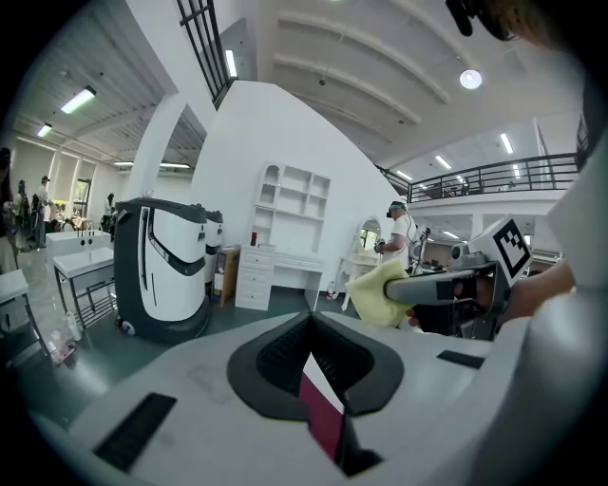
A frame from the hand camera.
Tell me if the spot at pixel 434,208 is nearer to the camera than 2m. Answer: no
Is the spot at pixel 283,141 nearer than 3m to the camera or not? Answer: yes
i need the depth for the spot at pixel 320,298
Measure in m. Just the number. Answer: 2.30
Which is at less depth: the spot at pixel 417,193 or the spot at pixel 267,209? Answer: spot at pixel 267,209
